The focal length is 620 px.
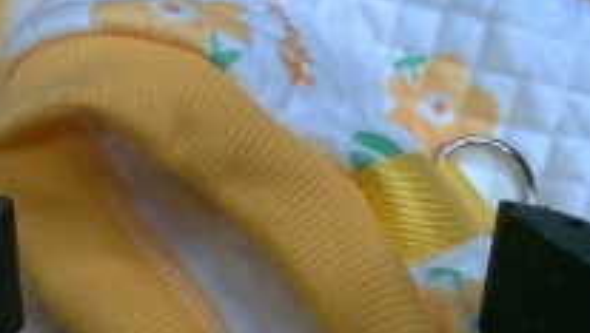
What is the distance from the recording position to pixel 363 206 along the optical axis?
11.2 centimetres

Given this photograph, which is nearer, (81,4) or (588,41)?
(81,4)

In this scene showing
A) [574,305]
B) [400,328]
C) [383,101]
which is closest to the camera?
[574,305]

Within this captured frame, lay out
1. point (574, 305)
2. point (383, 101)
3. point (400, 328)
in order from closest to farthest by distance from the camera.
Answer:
1. point (574, 305)
2. point (400, 328)
3. point (383, 101)

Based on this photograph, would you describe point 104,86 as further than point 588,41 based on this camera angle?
No

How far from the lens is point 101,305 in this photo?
0.353 ft

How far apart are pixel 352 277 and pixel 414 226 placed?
17 millimetres

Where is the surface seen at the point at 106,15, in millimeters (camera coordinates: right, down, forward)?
(-35, -28, 111)

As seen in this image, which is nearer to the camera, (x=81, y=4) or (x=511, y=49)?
(x=81, y=4)

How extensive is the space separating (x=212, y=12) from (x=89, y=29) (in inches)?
0.93

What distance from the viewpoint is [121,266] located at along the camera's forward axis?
0.112m

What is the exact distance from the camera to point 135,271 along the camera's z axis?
113 millimetres

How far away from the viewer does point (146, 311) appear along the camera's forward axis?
4.36 inches

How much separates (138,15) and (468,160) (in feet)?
0.291

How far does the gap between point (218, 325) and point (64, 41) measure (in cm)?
6.0

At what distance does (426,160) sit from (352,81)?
2.7 centimetres

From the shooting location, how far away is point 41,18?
11.2cm

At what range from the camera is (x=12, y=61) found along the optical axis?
0.363 feet

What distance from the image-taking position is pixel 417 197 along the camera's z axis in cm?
11.6

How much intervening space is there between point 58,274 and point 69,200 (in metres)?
0.014

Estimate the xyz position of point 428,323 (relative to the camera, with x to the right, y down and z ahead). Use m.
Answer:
(0.021, 0.025, 0.102)

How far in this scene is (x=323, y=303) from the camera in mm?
103

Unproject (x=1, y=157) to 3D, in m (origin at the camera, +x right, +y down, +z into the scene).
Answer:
(-0.053, -0.002, 0.106)
